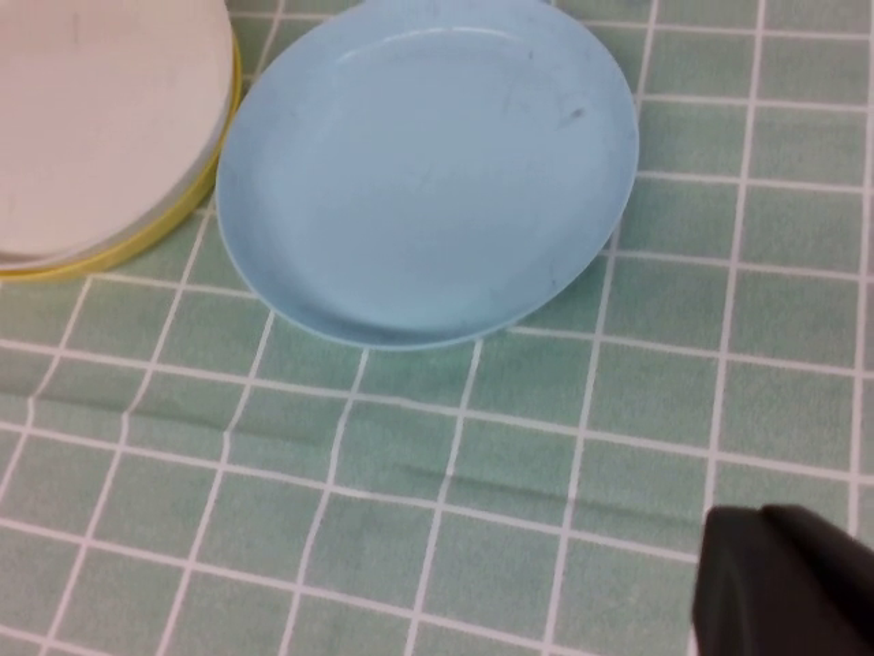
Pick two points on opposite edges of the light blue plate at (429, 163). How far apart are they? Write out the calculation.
Real span ≈ 19.3 cm
Edge pixels: (219, 174), (634, 174)
Span in the image = 634 − 219 = 415 px
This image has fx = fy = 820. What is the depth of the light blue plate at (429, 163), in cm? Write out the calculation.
Depth = focal length × real span ÷ span in the image = 820 × 19.3 ÷ 415 = 38.1 cm
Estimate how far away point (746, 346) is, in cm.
33.1
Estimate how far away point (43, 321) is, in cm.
40.4
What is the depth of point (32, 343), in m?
0.40
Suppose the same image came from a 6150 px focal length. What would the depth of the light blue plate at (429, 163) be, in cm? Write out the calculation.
Depth = focal length × real span ÷ span in the image = 6150 × 19.3 ÷ 415 = 286.0 cm
